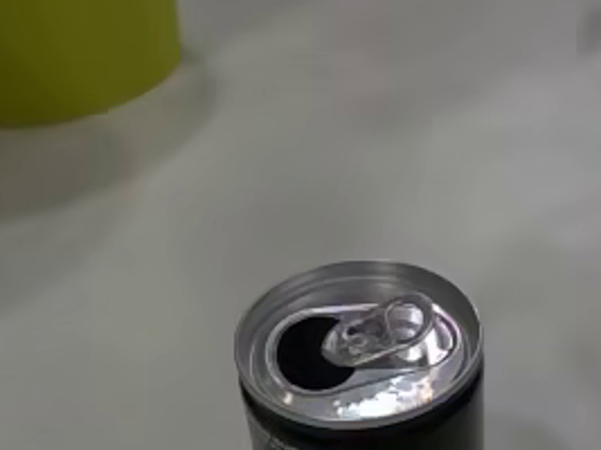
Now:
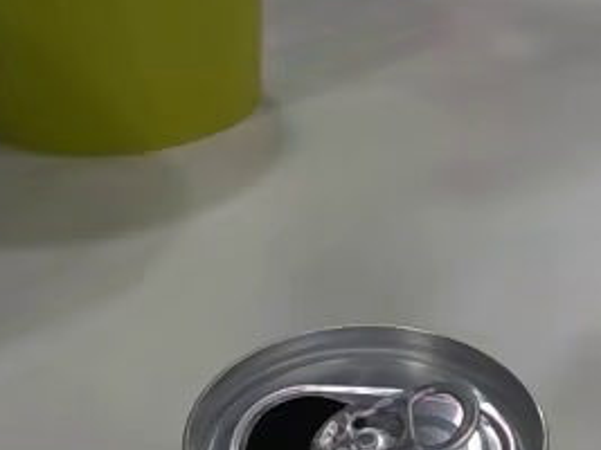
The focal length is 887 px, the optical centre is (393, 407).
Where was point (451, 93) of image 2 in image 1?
[359, 27]
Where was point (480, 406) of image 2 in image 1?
[433, 309]
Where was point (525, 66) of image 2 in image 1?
out of view
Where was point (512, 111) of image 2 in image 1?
[417, 39]
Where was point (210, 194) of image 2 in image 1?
[156, 150]
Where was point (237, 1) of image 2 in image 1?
out of view
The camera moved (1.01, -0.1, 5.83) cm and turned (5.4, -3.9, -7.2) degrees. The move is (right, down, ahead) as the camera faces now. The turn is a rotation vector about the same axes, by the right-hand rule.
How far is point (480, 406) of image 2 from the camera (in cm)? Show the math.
In image 1: (433, 309)
Lens distortion: small
With the camera's turn undone = (433, 309) rotated by (-5.4, 3.9, 7.2) degrees = (500, 402)
Disparity in x = 500 - 480 = 20 px
Pixels from centre = 500 - 393 = 107 px
Depth = (focal length * move right - pixels from centre * move ahead) / disparity = (887 * 1.01 - 107 * 5.83) / 20 = (895.87 - 623.81) / 20 = 272.06 / 20 = 13.6 cm
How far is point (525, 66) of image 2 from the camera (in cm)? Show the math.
In image 1: out of view, so can't triangulate
Estimated depth: about 55.2 cm
